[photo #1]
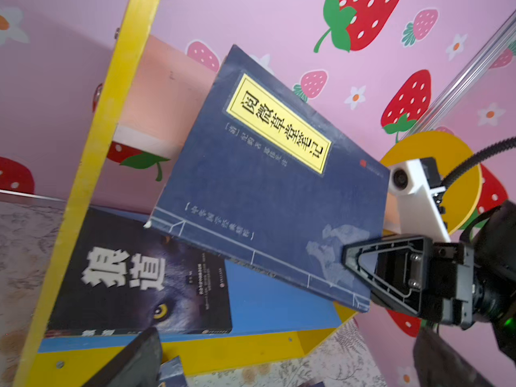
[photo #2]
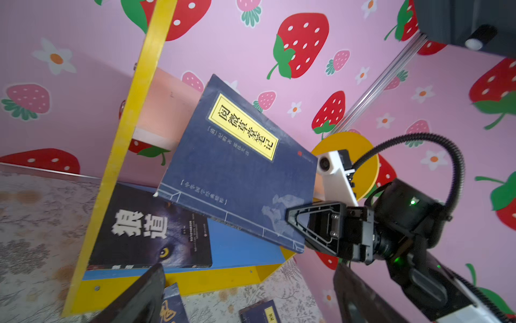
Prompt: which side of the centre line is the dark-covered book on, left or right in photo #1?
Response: left

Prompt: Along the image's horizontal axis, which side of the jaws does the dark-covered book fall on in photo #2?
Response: left

